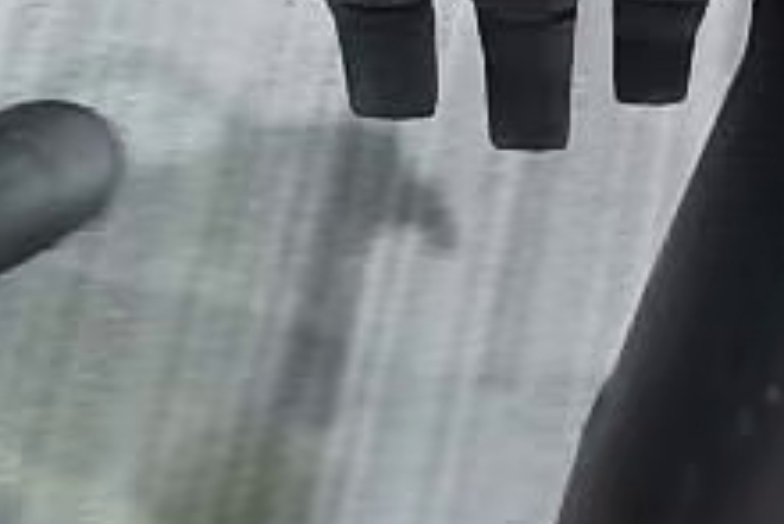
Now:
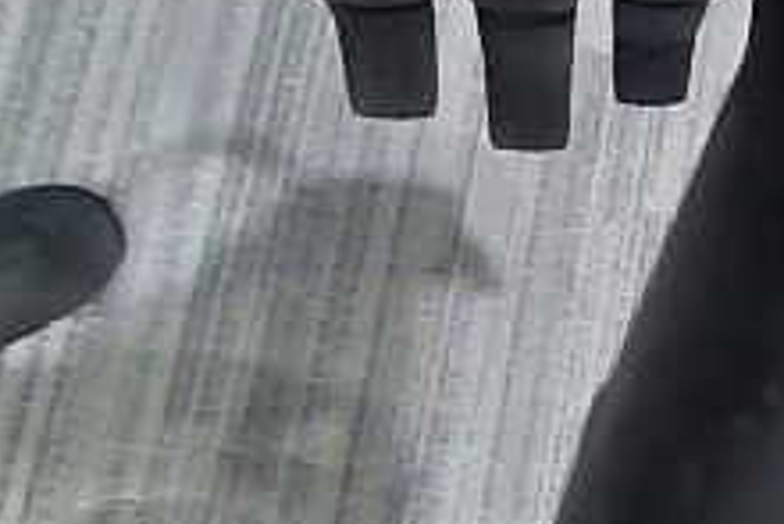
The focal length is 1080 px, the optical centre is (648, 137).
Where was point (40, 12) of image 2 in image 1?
hidden
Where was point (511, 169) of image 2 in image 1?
hidden
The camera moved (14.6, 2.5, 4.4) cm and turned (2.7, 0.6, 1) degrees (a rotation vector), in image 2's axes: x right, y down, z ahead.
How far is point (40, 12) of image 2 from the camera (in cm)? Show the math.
In image 1: hidden, so can't triangulate
Estimated depth ≈ 57.9 cm
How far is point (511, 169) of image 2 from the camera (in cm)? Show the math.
In image 1: hidden, so can't triangulate
Estimated depth ≈ 68.6 cm
